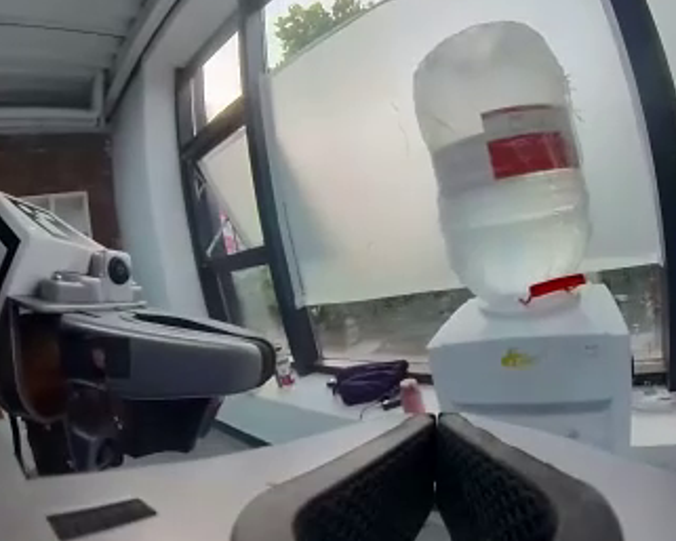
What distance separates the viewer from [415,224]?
4.003 feet

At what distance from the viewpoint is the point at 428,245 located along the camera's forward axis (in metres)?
1.200

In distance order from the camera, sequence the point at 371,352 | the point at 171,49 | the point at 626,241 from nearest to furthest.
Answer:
1. the point at 626,241
2. the point at 371,352
3. the point at 171,49

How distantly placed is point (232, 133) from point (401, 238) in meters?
1.328

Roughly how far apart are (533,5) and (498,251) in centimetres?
101.1

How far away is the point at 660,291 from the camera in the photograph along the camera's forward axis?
0.657 meters

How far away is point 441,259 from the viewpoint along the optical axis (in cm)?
117.3

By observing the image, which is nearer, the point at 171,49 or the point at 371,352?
the point at 371,352

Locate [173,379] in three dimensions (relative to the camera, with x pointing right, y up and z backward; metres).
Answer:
(-0.078, -0.050, -0.147)

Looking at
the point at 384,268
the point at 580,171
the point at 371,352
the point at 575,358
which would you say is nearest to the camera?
the point at 575,358

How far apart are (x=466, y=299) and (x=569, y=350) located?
32.23 inches

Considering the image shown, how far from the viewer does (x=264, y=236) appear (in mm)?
1754

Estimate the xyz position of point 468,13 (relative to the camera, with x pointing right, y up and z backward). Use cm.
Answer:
(41.5, 95.4, -90.6)

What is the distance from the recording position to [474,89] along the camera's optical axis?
15.95 inches

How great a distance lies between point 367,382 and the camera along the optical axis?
129.6 centimetres

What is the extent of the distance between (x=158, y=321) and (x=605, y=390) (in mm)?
510

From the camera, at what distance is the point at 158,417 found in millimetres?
182

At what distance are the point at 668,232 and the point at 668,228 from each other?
0.012m

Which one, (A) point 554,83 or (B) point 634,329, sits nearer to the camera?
(A) point 554,83

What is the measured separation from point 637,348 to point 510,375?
0.815 meters

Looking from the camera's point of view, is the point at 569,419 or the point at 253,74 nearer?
the point at 569,419

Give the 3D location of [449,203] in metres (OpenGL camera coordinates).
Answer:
(0.175, 0.110, -0.483)

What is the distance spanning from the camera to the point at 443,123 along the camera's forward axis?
0.454m
